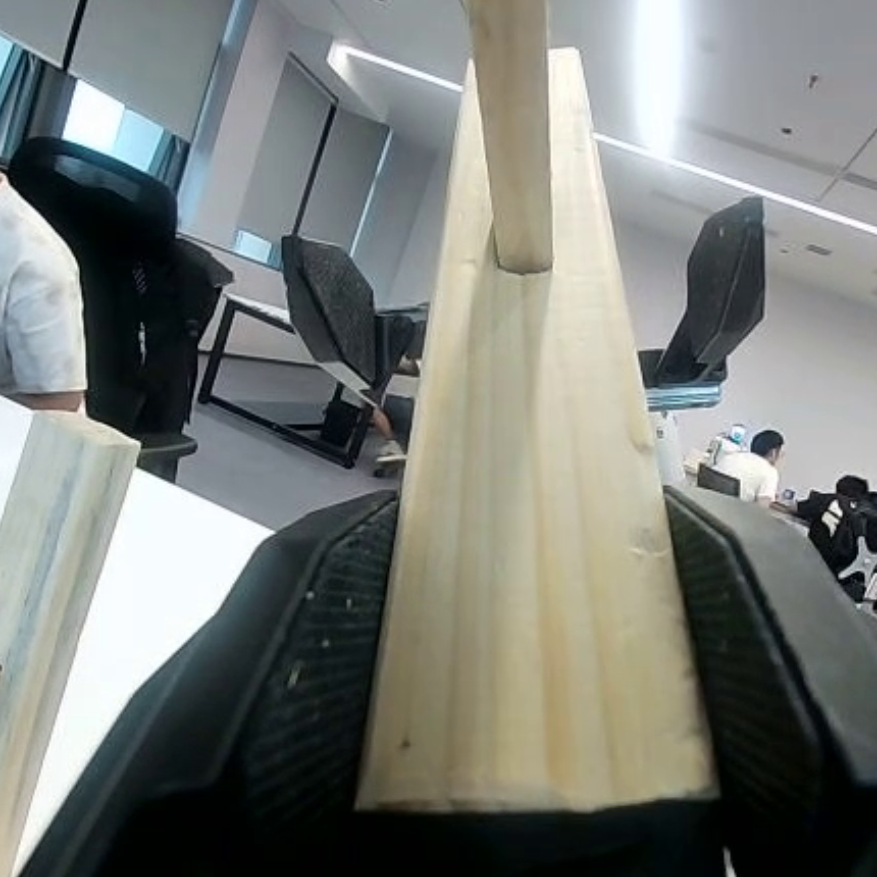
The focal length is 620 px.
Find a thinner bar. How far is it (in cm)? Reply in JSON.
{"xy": [508, 94], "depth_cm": 9.1}
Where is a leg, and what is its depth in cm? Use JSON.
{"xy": [535, 545], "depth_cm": 8.5}
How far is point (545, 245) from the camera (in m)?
0.119
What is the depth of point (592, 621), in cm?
7.8
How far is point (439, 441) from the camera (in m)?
0.098
